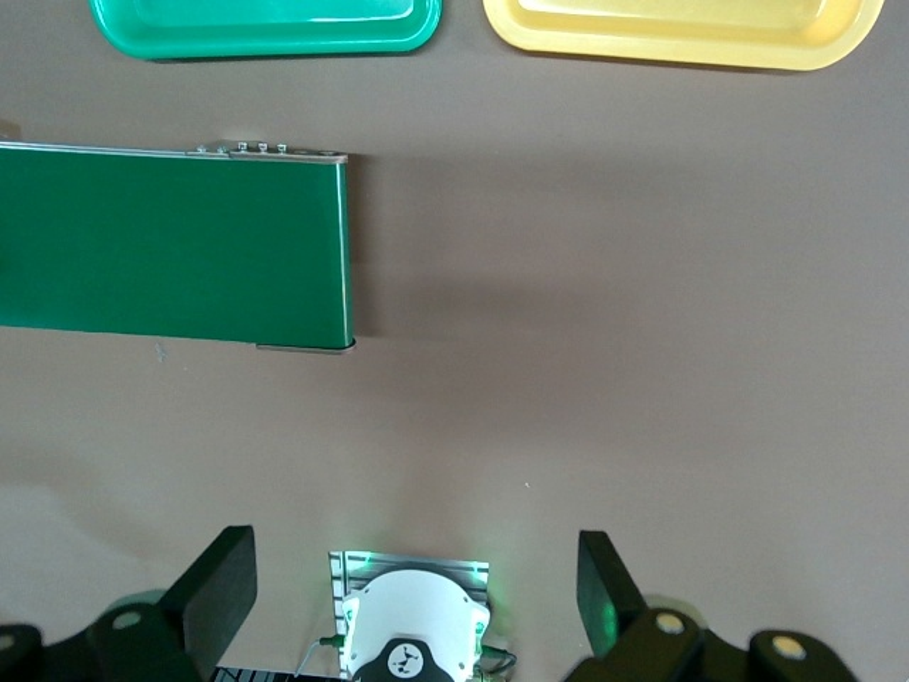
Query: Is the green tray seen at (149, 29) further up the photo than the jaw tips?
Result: Yes.
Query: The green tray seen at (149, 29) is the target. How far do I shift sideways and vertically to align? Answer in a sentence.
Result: Move 22.1 cm to the left and 26.8 cm up to align with the green tray seen at (149, 29).
